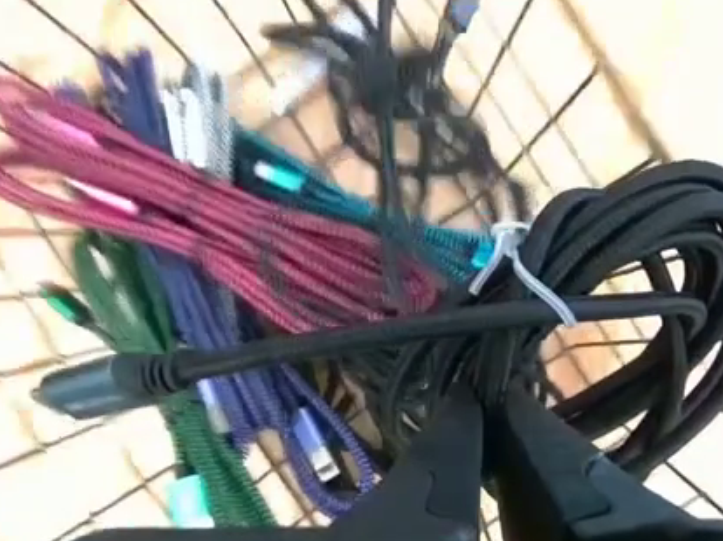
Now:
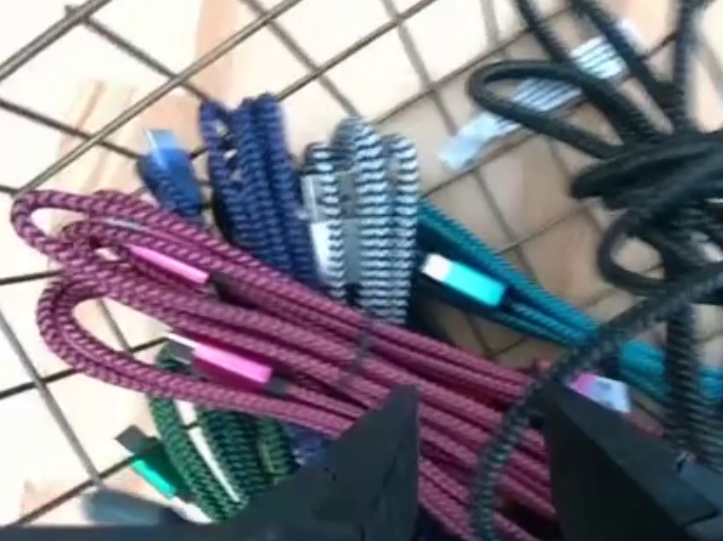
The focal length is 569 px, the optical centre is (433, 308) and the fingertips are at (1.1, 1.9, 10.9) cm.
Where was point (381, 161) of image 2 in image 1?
[212, 88]
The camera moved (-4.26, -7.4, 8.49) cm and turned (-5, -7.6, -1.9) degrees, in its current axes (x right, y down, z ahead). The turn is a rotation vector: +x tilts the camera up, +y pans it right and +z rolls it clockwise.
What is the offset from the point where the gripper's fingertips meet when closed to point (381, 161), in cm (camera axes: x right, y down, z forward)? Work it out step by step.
Same point in image 1: (212, 88)
Lens distortion: small
Without the rotation = (212, 88) rotated by (5, 7.6, 1.9) degrees = (297, 33)
Disparity in y = 33 - 161 = -128 px
Pixels from centre = 33 - 308 = -275 px
Depth = (focal length * move down - pixels from centre * move ahead) / disparity = (569 * (-7.4) - (-275) * 8.49) / (-128) = (-4210.6 - (-2334.75)) / (-128) = -1875.85 / (-128) = 14.7 cm
Right of the camera = (x - centre x) * depth / focal length = (381 - 433) * 14.7 / 569 = -1.3 cm
Down from the camera = (y - centre y) * depth / focal length = (161 - 308) * 14.7 / 569 = -3.8 cm
From the fingertips = (right, down, depth) - fingertips = (-1.3, -3.8, 14.7) - (1.1, 1.9, 10.9) = (-2.4, -5.7, 3.8) cm
Between the fingers? no
